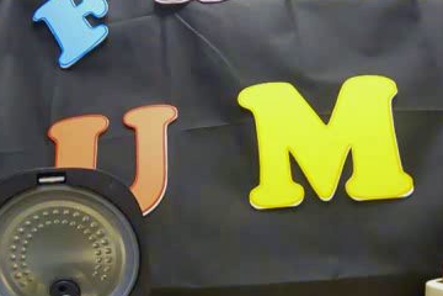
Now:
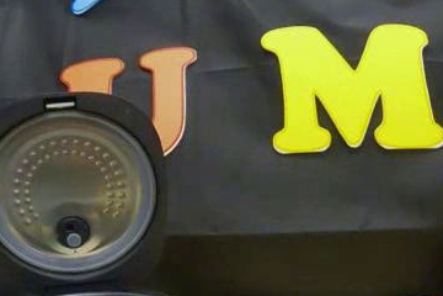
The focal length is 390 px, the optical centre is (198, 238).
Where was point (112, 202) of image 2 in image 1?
[100, 266]
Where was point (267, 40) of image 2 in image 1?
[244, 97]
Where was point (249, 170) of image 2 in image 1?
[227, 225]
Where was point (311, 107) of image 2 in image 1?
[285, 164]
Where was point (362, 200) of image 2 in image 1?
[335, 250]
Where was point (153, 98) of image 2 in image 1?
[136, 156]
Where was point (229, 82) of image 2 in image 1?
[208, 139]
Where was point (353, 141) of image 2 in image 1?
[325, 194]
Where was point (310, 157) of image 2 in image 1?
[285, 211]
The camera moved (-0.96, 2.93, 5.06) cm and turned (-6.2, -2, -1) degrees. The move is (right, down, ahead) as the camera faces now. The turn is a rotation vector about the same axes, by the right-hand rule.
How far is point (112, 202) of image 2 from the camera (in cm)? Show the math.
In image 1: (100, 266)
Lens distortion: too large to triangulate
Estimated depth: about 41.6 cm
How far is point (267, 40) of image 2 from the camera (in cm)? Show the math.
In image 1: (244, 97)
Lens distortion: too large to triangulate
Estimated depth: about 66.3 cm
